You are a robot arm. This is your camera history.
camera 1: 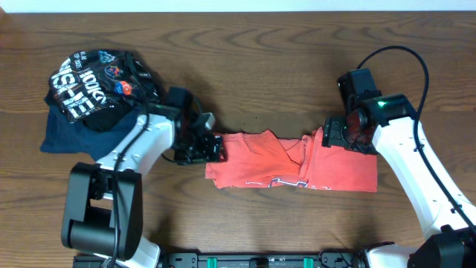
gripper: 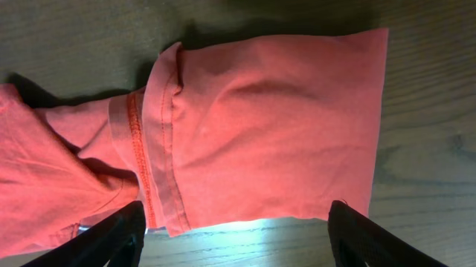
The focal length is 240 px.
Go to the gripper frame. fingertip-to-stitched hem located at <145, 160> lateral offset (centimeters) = left by 7
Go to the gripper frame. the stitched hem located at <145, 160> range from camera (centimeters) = 19
